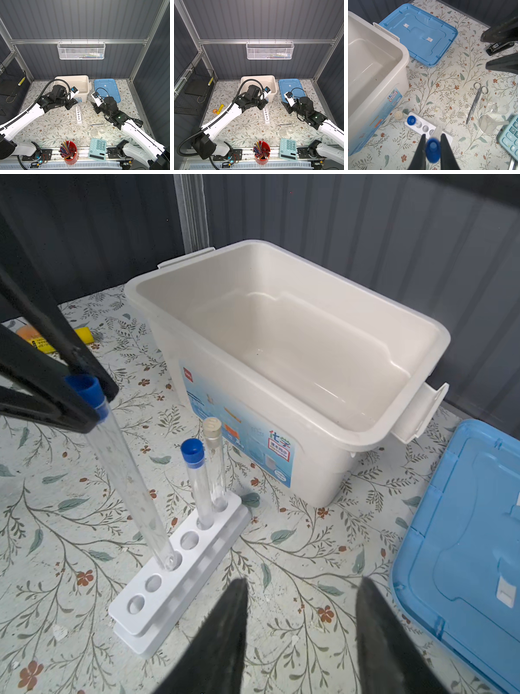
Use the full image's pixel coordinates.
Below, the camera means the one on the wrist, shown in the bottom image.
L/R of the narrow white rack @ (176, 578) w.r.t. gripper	left
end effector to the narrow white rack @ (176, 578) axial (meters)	0.119
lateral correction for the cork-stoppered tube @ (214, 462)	left
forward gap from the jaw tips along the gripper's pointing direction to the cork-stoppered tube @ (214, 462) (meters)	0.154
